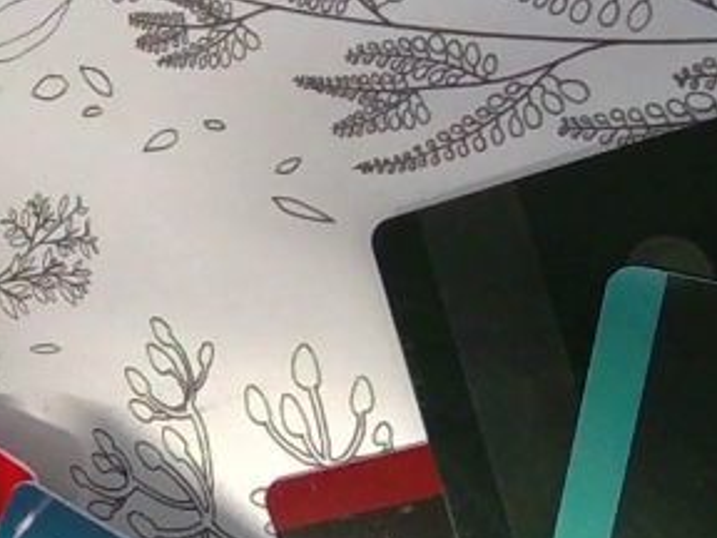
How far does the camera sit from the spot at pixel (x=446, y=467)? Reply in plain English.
5.4 in.

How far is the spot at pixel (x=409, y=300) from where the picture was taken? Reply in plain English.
5.4 in.

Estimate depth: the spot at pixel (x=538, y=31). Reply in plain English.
About 5.1 in from the camera.

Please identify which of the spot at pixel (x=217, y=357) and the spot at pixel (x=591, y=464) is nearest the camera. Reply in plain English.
It's the spot at pixel (x=591, y=464).

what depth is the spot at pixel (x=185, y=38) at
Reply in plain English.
I'd say 5.8 in.

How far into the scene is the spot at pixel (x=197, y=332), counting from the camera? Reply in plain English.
The spot at pixel (x=197, y=332) sits about 6.0 in away.

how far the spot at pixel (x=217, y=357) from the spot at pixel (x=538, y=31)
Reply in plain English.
Straight line: 2.4 in.

